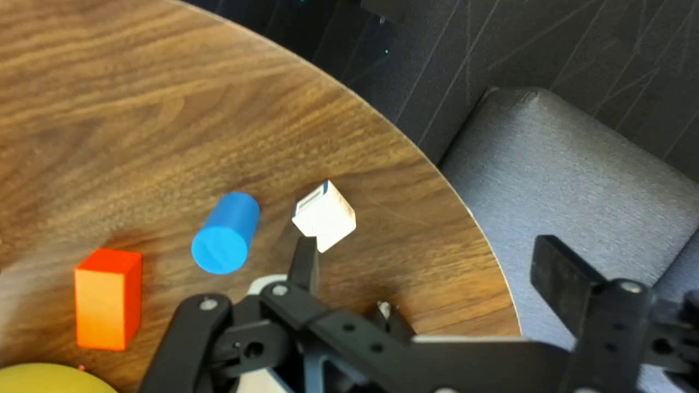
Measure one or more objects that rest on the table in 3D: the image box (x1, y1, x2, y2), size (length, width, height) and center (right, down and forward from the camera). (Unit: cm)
blue cylinder: [191, 192, 260, 275], [3.1, 2.9, 6.0], [-7.2, 1.8, 24.6] cm
orange rectangular block: [74, 248, 143, 350], [6.0, 3.3, 3.1], [-16.0, 6.7, 27.3] cm

